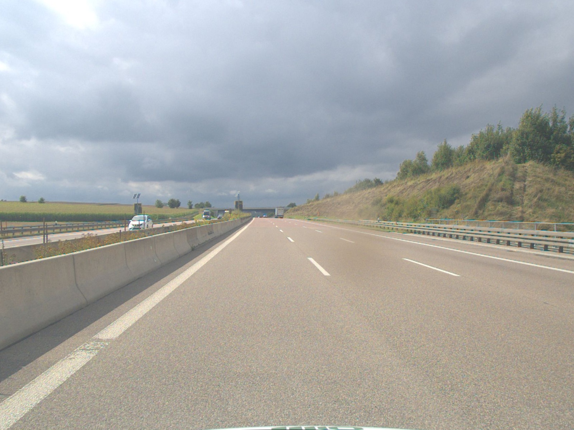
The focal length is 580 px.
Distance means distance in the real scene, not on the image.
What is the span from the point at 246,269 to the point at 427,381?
426 inches

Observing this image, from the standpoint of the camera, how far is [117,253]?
39.5ft

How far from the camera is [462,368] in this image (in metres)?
5.86

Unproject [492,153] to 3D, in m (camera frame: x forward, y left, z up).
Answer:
(72.26, -25.58, 7.36)

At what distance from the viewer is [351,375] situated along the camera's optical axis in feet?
18.2

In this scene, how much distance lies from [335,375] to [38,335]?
153 inches

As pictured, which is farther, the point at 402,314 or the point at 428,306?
the point at 428,306

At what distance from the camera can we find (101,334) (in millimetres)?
7287

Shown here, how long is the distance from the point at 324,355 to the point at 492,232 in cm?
2762

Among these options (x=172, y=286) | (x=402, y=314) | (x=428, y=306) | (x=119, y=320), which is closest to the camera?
(x=119, y=320)

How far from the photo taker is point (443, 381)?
550 centimetres

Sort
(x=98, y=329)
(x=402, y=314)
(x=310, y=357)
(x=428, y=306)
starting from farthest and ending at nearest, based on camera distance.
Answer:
1. (x=428, y=306)
2. (x=402, y=314)
3. (x=98, y=329)
4. (x=310, y=357)

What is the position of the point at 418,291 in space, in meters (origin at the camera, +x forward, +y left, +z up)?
(12.00, -2.73, -1.51)

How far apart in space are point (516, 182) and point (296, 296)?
52384 mm

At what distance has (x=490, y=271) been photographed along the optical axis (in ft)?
54.4

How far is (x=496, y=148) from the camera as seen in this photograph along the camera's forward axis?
74.3 meters

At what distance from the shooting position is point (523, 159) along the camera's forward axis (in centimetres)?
6587

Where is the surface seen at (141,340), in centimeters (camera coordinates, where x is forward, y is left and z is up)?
(696, 175, -144)

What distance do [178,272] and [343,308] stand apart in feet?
20.7

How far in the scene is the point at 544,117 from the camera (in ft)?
219

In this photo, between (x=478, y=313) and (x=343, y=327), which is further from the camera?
(x=478, y=313)

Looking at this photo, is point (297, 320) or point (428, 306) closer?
point (297, 320)

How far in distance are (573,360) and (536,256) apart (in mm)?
18580
